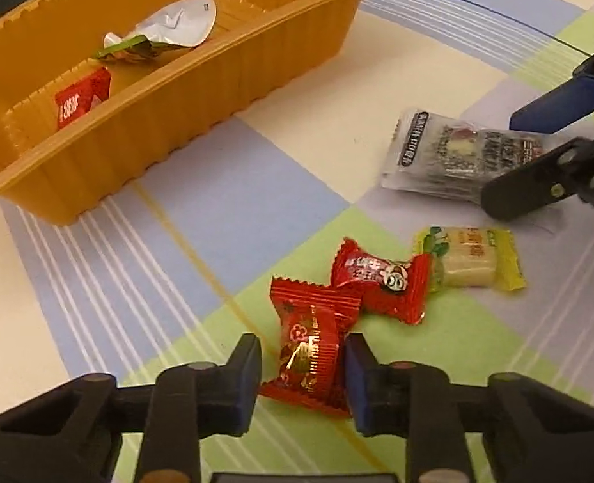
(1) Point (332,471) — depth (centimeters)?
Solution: Roughly 14.9 cm.
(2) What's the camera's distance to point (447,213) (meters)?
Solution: Close to 0.208 m.
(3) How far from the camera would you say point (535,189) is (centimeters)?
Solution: Estimated at 16.8 cm.
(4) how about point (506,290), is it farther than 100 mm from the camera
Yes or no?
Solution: Yes.
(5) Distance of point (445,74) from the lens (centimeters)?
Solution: It's 27.4 cm away.
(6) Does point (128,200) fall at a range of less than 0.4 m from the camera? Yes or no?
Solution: Yes.
